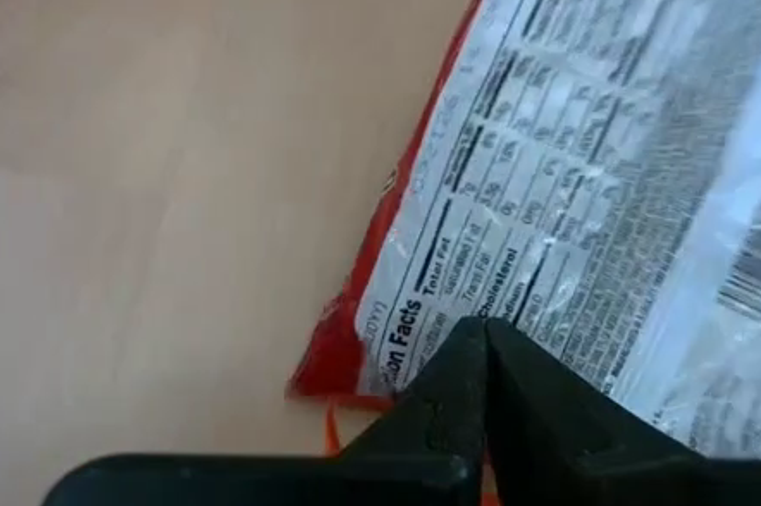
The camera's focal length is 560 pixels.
For the jaws to reach the barcode seen at (753, 291), they need to travel 5.4 centimeters right, 0.9 centimeters up and 0.3 centimeters forward.
